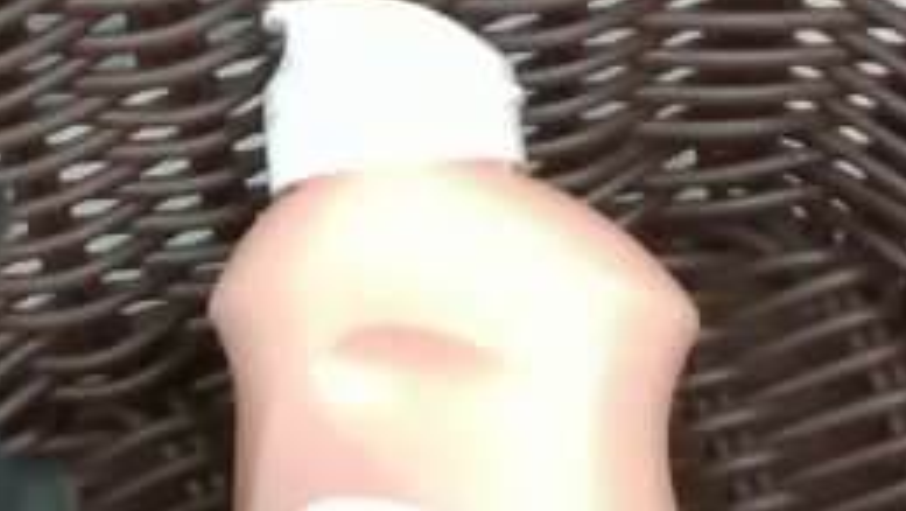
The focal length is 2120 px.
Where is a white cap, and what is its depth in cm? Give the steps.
Position in the image: (386, 82)
Edges: (267, 97), (513, 70)
Size in pixels = sqrt((513 - 267)^2 + (97 - 70)^2) = 247 px
Actual size ≈ 2.8 cm
Distance from the camera = focal length * actual size / size in pixels = 2120 * 2.8 / 247 = 24.0 cm
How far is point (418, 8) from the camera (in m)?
0.24
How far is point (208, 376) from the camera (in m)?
0.29
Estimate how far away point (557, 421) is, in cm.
22.1
